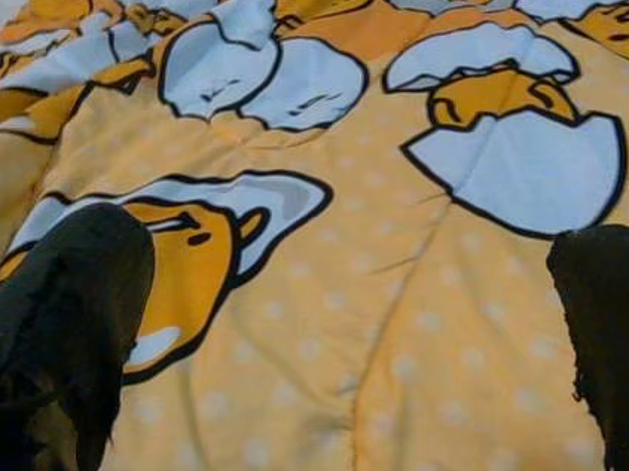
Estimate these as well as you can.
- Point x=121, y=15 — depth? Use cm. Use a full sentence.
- The camera is separated from point x=121, y=15 by 57.6 centimeters.
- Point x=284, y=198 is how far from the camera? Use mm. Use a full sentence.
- From the lens, point x=284, y=198 is about 340 millimeters away.
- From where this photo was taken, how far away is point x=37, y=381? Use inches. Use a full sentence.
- The range from the camera to point x=37, y=381 is 2.5 inches.
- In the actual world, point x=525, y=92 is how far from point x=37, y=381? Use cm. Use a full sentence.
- The direct distance between point x=525, y=92 and point x=37, y=381 works out to 39.2 centimeters.
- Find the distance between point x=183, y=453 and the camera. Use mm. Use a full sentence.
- The distance between the lens and point x=183, y=453 is 241 millimeters.
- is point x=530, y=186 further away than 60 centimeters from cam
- no
